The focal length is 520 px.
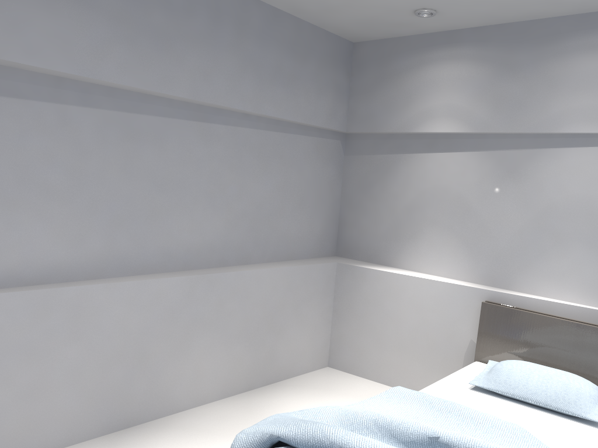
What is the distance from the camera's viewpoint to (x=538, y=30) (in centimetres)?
345

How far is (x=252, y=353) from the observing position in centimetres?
376

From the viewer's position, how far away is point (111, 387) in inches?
118

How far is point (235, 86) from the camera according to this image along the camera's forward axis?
342 cm

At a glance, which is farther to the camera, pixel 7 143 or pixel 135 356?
pixel 135 356

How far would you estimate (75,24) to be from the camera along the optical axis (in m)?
2.58

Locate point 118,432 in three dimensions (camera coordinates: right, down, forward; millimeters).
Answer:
(-1060, 1229, 3048)

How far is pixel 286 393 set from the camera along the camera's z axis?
12.4 ft

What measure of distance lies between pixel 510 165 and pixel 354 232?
1.43 meters

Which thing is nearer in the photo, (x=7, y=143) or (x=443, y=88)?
(x=7, y=143)

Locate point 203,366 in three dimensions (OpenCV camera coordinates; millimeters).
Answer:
(-637, 953, 3456)

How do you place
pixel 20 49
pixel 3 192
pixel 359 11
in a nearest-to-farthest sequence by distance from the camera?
pixel 20 49
pixel 3 192
pixel 359 11

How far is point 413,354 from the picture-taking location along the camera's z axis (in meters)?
3.95

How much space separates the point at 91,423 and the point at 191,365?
26.9 inches

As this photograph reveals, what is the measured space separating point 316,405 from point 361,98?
96.9 inches

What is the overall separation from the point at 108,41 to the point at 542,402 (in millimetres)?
3001

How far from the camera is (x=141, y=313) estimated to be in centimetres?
308

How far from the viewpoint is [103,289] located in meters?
2.89

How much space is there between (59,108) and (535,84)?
2.96m

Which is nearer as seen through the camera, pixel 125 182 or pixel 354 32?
pixel 125 182

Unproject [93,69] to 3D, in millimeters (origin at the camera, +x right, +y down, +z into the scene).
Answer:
(-1060, -798, 2675)

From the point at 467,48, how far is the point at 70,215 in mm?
2906

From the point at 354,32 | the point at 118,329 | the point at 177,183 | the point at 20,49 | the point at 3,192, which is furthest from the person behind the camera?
the point at 354,32
